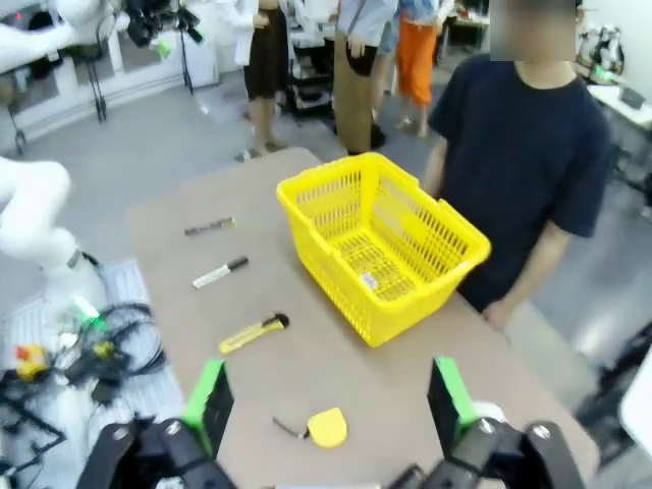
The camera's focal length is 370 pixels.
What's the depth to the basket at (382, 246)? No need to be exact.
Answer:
About 85 centimetres
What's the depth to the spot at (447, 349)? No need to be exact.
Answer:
About 68 centimetres
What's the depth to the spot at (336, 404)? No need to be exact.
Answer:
About 60 centimetres
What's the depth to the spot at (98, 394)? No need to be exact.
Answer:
About 70 centimetres
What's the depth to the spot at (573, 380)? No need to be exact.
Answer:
About 157 centimetres
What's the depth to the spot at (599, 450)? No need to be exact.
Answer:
About 123 centimetres
